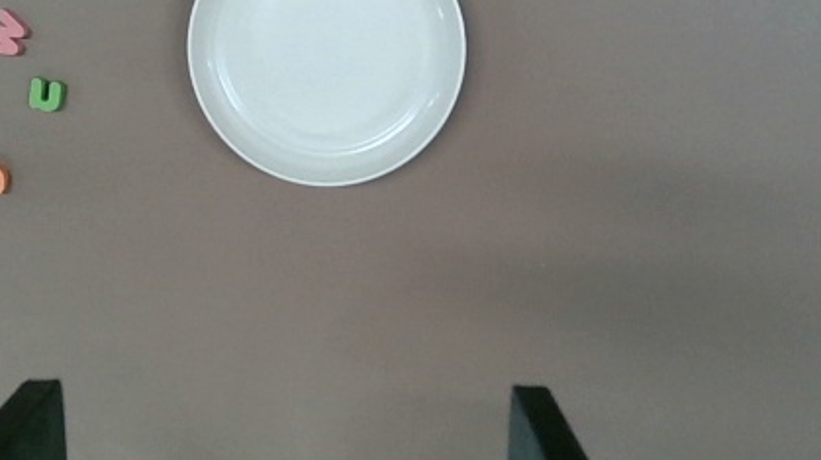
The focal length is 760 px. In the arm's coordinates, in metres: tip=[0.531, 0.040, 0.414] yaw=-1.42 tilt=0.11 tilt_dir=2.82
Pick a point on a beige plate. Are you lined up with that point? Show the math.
Beige plate: pixel (326, 46)
Spot straight below the gripper: (351, 89)
Offset right in the image ≈ -0.018 m
Offset up in the image ≈ 0.033 m
Image right, in the arm's axes = (cos(yaw), sin(yaw)) = (cos(-1.42), sin(-1.42)) = (0.150, -0.989)
Image up, in the arm's axes = (-sin(yaw), cos(yaw)) = (0.989, 0.150)
Move = offset right * image right + offset up * image up = -0.018 * (0.150, -0.989) + 0.033 * (0.989, 0.150) = (0.030, 0.023) m
Goal = tip + move = (0.531, 0.040) + (0.030, 0.023) = (0.561, 0.063) m
Length of the move = sqrt(0.030^2 + 0.023^2) = 0.038 m
Lined up (within 0.02 m)? 0.038 >= 0.02, so no
